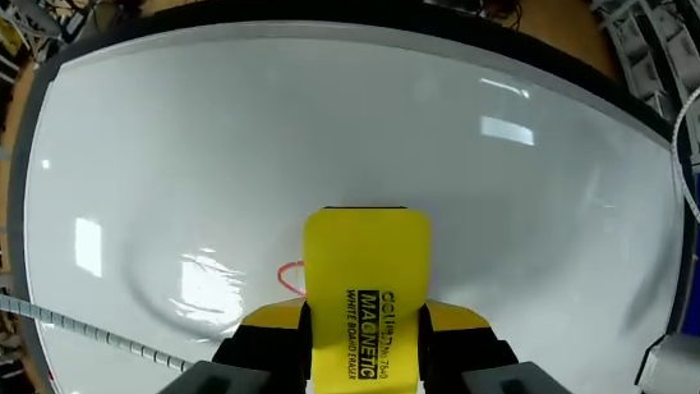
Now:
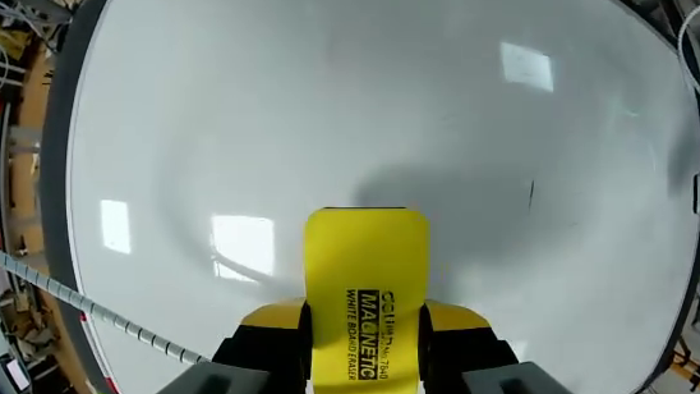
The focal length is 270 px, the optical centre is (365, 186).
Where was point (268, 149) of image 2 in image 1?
[159, 335]
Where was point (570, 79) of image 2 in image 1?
[497, 277]
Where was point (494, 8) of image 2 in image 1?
[402, 189]
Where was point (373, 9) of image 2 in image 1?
[236, 204]
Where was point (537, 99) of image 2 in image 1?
hidden
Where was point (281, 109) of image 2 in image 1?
[162, 306]
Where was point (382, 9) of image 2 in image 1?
[246, 205]
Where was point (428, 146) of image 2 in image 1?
hidden
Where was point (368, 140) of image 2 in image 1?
hidden
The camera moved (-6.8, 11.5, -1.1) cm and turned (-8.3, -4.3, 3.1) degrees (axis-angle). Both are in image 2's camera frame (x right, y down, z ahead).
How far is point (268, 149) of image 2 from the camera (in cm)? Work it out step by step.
Same point in image 1: (159, 335)
Lens distortion: too large to triangulate
Estimated depth ≈ 15.9 cm
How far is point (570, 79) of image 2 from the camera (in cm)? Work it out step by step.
Same point in image 1: (497, 277)
Lens distortion: too large to triangulate
Estimated depth ≈ 15.6 cm
